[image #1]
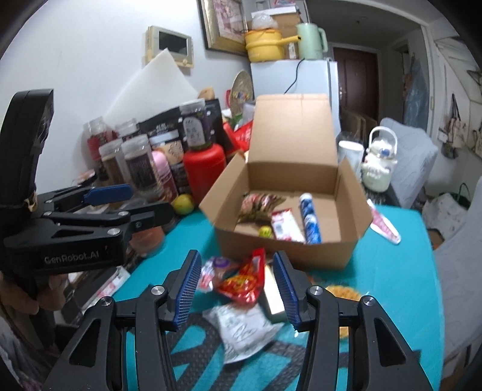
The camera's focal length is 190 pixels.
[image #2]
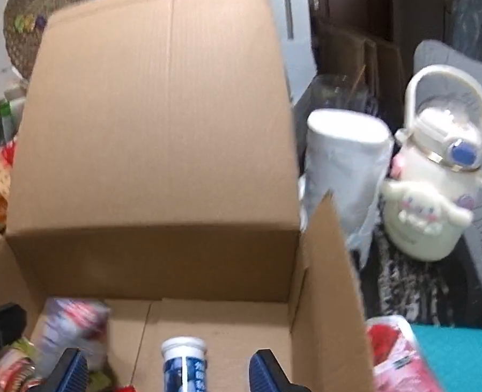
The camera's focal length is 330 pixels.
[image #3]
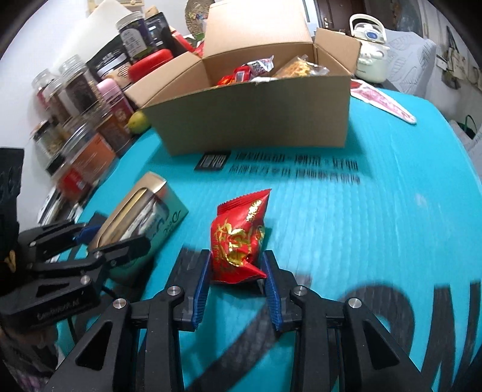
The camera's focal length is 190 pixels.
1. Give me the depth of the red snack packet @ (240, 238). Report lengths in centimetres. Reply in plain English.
Somewhere near 11.0 cm.
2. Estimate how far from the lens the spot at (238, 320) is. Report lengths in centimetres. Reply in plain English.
It's about 11.1 cm away.
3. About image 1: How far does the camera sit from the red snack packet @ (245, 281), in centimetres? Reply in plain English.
The camera is 24.6 cm from the red snack packet @ (245, 281).
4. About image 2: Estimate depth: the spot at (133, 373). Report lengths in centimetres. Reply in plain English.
I'd estimate 21.0 cm.
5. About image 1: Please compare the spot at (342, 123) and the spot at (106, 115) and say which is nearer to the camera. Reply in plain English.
Pretty sure it's the spot at (106, 115).
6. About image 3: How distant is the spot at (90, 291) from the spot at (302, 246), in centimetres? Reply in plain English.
Around 14.6 cm.
